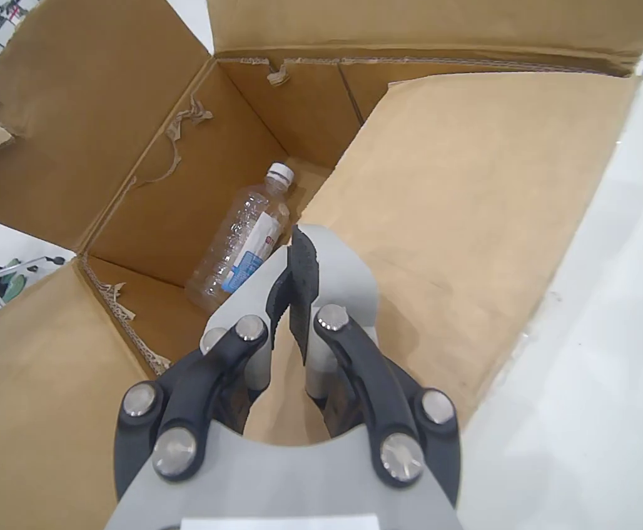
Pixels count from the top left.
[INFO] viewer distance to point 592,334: 0.22 m.
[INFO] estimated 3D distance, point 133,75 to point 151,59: 0.02 m.
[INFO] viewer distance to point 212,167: 0.29 m.
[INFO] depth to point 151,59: 0.21 m.
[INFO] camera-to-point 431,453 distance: 0.06 m.
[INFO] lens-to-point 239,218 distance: 0.32 m.
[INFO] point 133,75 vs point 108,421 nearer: Point 108,421.
